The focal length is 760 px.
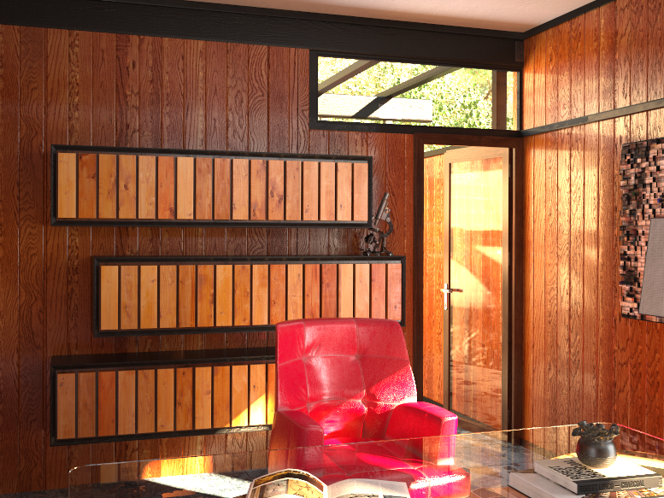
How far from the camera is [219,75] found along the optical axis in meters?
4.12

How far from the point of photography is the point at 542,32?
4.57m

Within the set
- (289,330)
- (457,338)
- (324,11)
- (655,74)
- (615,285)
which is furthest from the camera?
(457,338)

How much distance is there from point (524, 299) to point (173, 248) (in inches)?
86.1

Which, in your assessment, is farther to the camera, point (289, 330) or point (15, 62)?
point (15, 62)

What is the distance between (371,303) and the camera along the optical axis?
4.11 metres

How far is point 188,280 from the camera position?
377 centimetres

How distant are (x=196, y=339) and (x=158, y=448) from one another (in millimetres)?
609

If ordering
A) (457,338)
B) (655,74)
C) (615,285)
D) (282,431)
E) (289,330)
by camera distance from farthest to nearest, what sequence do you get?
(457,338) > (615,285) > (655,74) > (289,330) > (282,431)

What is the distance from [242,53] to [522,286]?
7.28 feet

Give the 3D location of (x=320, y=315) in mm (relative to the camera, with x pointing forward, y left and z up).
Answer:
(4035, 64, -354)

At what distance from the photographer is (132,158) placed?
3669mm

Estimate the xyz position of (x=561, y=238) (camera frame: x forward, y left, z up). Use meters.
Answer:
(4.41, -1.32, 0.06)

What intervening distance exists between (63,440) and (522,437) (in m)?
2.21

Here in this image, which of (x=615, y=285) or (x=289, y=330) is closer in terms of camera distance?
(x=289, y=330)

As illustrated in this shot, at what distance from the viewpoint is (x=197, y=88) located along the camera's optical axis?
4.08 m

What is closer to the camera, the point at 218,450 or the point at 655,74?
the point at 655,74

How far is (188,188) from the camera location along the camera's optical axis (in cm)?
376

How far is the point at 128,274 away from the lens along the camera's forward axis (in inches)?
145

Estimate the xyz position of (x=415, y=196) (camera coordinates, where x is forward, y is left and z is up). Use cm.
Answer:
(452, -50, 31)

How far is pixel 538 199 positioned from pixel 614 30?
1.07 meters

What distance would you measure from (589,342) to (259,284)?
1.82 metres

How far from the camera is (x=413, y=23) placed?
447 cm
